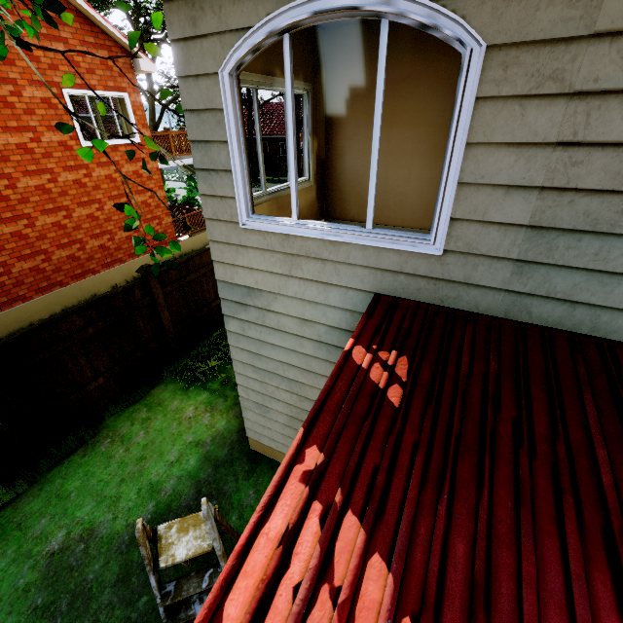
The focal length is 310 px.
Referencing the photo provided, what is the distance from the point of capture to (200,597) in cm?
289

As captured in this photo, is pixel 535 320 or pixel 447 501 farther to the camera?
pixel 535 320

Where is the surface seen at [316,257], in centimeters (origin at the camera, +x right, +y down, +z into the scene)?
(5, -53, 304)

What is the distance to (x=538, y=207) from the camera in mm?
2086

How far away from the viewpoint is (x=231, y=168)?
2992 millimetres

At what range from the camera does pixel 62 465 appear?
17.7ft

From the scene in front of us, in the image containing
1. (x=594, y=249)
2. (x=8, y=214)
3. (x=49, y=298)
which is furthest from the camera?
(x=49, y=298)

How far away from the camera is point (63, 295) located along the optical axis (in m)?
9.63

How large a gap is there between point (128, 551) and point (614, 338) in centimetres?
600

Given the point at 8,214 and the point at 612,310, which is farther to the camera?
the point at 8,214

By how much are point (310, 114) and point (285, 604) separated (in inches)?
216

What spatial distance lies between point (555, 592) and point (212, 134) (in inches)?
148

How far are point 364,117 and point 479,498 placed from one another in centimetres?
528

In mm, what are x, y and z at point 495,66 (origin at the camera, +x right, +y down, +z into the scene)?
(1100, -1460, 1857)

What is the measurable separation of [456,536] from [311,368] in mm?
2507

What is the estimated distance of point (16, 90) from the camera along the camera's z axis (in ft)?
25.2

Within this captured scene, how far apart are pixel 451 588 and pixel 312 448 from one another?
857 mm

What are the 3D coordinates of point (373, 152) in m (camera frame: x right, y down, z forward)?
(0.48, -1.23, 2.40)

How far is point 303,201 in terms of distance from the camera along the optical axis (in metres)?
5.19

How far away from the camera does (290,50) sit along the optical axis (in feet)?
7.67

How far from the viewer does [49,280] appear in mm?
9203

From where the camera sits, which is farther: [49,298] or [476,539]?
[49,298]

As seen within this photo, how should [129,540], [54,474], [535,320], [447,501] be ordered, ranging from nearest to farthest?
[447,501] < [535,320] < [129,540] < [54,474]
